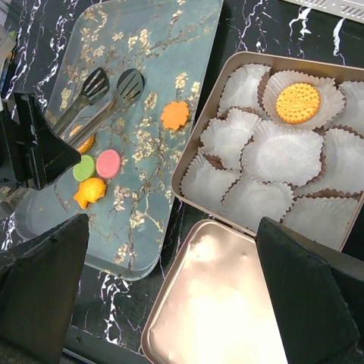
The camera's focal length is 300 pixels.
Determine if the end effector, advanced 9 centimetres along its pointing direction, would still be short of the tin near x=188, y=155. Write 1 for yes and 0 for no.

1

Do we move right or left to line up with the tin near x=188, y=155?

Right.

